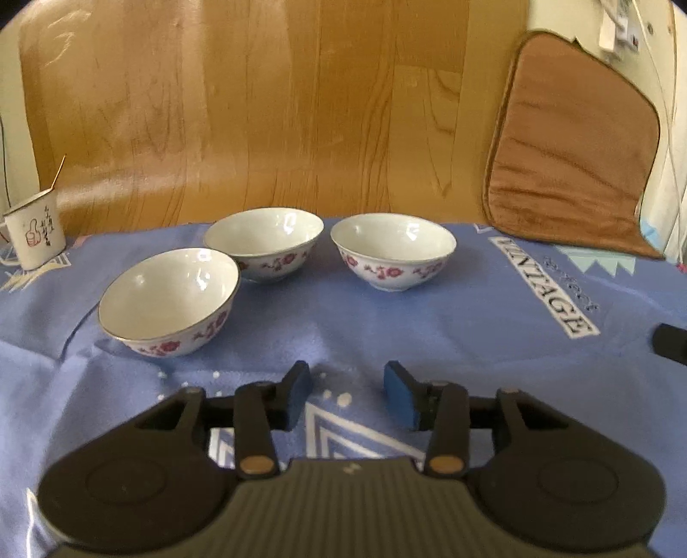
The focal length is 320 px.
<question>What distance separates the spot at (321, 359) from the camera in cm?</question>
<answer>17.6 centimetres</answer>
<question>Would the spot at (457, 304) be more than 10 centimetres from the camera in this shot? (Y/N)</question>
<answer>Y</answer>
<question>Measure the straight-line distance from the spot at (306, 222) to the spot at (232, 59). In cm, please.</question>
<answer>25.6 centimetres</answer>
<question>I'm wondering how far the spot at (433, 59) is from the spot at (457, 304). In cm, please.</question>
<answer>31.3 centimetres</answer>
